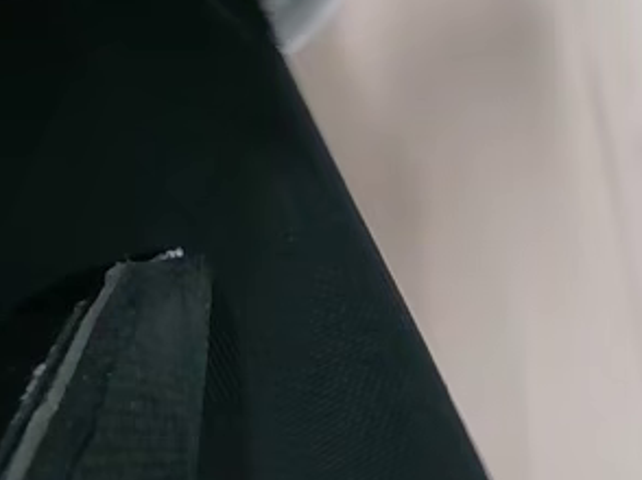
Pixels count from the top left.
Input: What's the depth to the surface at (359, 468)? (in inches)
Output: 4.2 inches
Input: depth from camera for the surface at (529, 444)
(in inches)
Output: 5.3 inches
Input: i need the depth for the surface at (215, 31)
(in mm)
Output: 107 millimeters
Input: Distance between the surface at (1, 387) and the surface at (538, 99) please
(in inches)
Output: 4.6 inches
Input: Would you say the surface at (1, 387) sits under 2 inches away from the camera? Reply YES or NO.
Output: NO
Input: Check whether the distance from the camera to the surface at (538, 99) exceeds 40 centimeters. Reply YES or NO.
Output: NO
